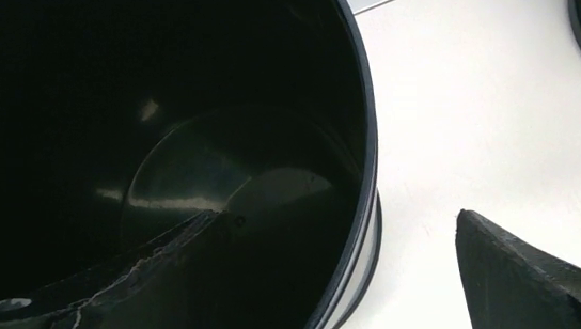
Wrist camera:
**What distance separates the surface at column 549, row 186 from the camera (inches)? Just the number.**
14.3

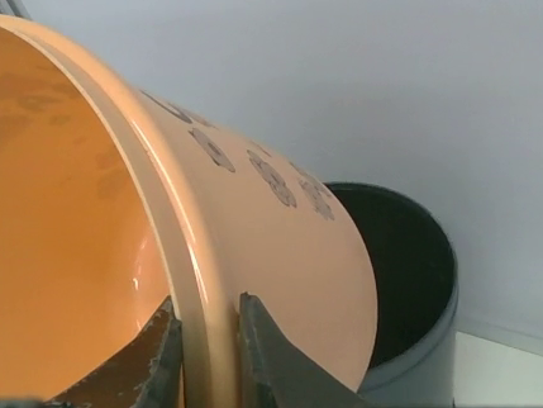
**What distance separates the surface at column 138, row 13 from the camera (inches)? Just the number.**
25.1

